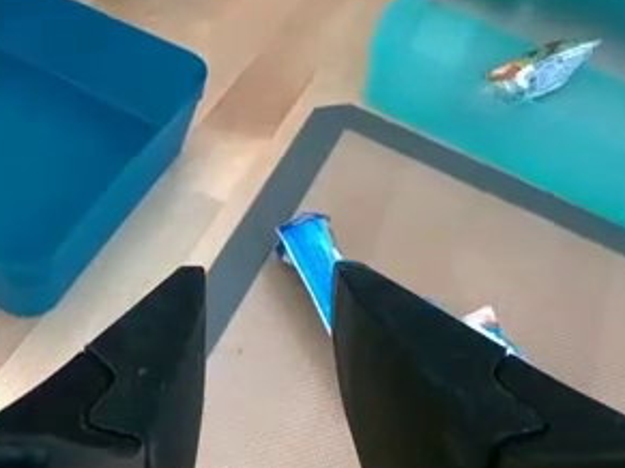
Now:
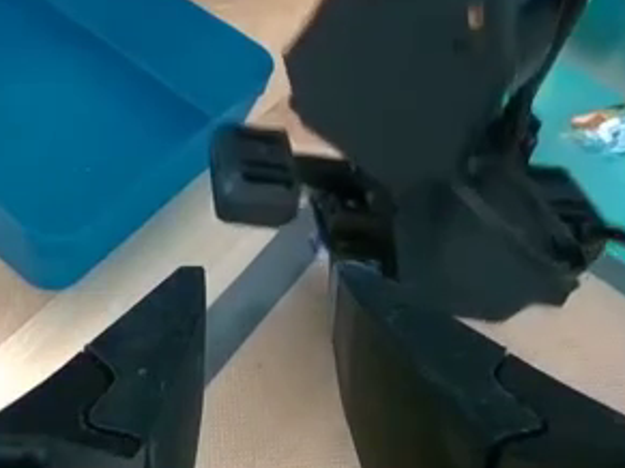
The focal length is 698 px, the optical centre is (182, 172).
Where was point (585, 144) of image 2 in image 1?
[505, 95]
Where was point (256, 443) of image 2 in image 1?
[248, 424]
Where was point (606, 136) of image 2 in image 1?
[524, 83]
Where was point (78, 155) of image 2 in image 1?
[37, 184]
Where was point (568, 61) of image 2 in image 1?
[479, 19]
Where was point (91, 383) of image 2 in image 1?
on the gripper
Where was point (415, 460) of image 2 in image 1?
on the gripper
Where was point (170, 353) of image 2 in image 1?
on the gripper
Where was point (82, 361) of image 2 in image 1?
on the gripper
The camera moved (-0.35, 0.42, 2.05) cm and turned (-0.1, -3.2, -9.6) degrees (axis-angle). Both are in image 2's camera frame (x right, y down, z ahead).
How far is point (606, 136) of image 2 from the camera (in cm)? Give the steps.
Match in image 1: (524, 83)
Lens distortion: small
With the camera's turn undone = (524, 83) rotated by (0.1, 3.2, 9.6) degrees = (584, 142)
Parallax in x = 584 − 606 = -22 px
Pixels from centre = 584 − 182 = 402 px
Depth = (focal length × move right − pixels from centre × move ahead) / parallax = (698 × (-0.35) − 402 × 2.05) / (-22) = (-244.3 − 824.1) / (-22) = -1068.4 / (-22) = 48.6 cm
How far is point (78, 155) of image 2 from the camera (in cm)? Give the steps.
Match in image 1: (37, 184)
Lens distortion: small
With the camera's turn undone = (37, 184) rotated by (0.1, 3.2, 9.6) degrees = (77, 162)
Parallax in y = 162 − 155 = 7 px, too small to triangulate
Depth ≈ 42.4 cm
